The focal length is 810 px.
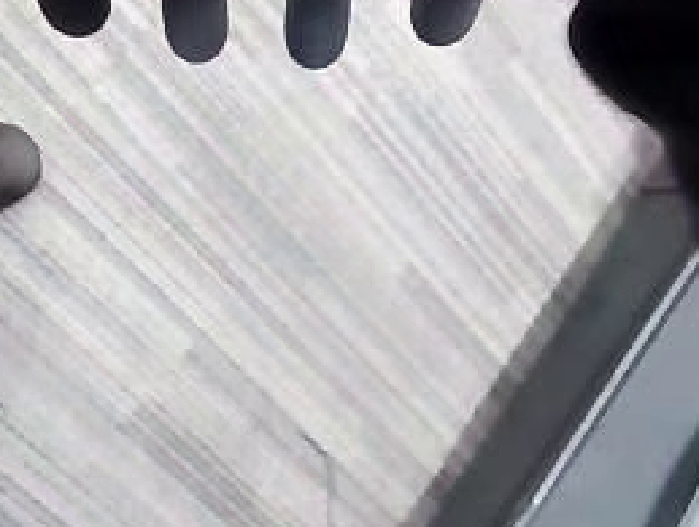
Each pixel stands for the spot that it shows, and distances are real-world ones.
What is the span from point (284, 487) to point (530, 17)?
505 millimetres

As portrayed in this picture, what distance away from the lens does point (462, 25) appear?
0.174 metres

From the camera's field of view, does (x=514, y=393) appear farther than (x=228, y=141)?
Yes

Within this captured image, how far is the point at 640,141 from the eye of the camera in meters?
0.902

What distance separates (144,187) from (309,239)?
147 millimetres

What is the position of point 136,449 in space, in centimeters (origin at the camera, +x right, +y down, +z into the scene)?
(-15.8, 13.7, 59.8)

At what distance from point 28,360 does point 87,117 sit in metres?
0.179

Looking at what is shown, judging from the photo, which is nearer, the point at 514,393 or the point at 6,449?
the point at 6,449

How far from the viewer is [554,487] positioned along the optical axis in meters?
0.652

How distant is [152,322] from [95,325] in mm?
43

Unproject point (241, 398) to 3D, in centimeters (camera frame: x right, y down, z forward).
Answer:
(-8.6, 10.6, 64.5)

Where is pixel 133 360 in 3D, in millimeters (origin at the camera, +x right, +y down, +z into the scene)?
(-160, 71, 598)

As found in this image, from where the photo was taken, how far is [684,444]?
2.382 ft

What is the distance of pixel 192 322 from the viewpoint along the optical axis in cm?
62.4

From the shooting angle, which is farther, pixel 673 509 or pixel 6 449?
pixel 673 509

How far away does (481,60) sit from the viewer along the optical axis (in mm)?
784

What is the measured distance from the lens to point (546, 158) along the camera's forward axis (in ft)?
2.715

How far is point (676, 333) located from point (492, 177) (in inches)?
8.27

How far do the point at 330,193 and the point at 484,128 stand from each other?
0.184 m

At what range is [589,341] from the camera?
2.521ft

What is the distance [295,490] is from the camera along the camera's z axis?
0.669 meters

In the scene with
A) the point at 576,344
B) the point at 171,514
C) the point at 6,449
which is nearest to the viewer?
the point at 6,449

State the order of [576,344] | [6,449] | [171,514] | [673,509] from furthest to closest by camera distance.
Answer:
[576,344], [673,509], [171,514], [6,449]
